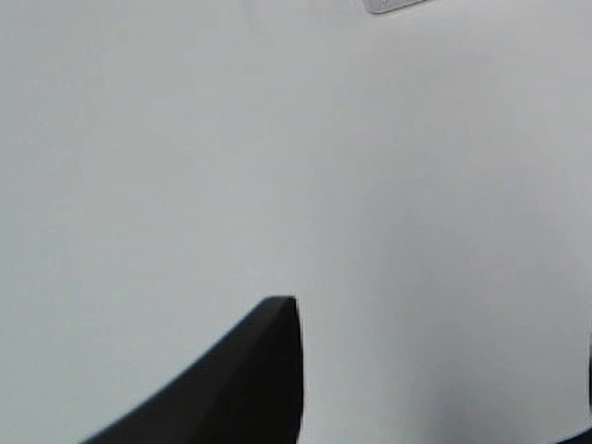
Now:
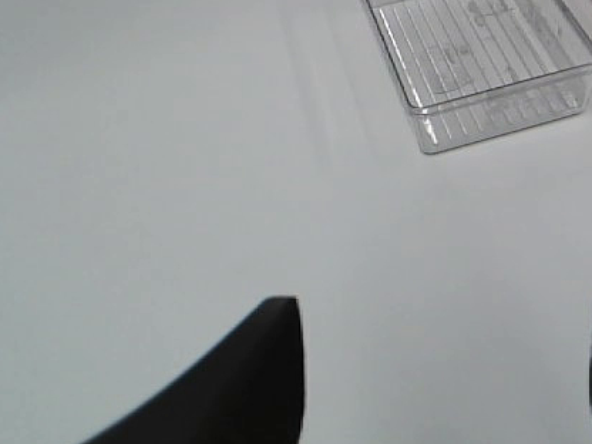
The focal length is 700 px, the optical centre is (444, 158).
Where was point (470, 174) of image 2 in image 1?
[424, 41]
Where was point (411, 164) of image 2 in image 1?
[354, 28]
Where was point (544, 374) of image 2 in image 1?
[499, 275]
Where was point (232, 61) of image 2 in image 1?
out of view
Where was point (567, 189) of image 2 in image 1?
[532, 62]
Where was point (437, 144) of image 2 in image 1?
[386, 2]
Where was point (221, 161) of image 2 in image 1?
[133, 18]
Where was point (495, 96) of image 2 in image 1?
out of view
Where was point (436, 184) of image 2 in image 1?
[386, 53]
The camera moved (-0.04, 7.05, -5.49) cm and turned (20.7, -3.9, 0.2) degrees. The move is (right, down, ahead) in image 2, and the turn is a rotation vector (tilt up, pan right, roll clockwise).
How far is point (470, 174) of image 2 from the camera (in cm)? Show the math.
Match in image 1: (424, 41)
Lens distortion: small
Without the rotation = (424, 41) rotated by (-20.7, 3.9, -0.2) degrees = (472, 297)
Parallax in y = 297 − 174 = 123 px
Pixels from centre = 297 − 158 = 139 px
Depth = (focal length × move down − pixels from centre × move ahead) ÷ parallax = (700 × 7.05 − 139 × (-5.49)) ÷ 123 = (4935 − (-763.11)) ÷ 123 = 5698.11 ÷ 123 = 46.3 cm
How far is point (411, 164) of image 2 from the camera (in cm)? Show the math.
Match in image 1: (354, 28)
Lens distortion: small
Without the rotation = (354, 28) rotated by (-20.7, 3.9, -0.2) degrees = (403, 284)
Parallax in y = 284 − 164 = 120 px
Pixels from centre = 284 − 158 = 126 px
Depth = (focal length × move down − pixels from centre × move ahead) ÷ parallax = (700 × 7.05 − 126 × (-5.49)) ÷ 120 = (4935 − (-691.74)) ÷ 120 = 5626.74 ÷ 120 = 46.9 cm
